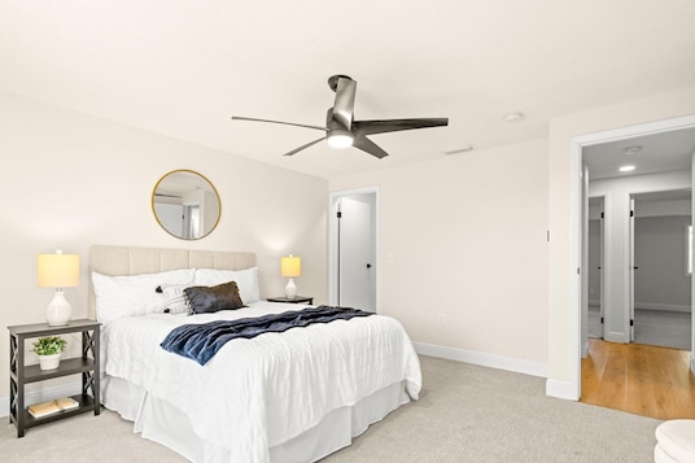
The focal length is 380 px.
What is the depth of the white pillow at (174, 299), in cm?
350.2
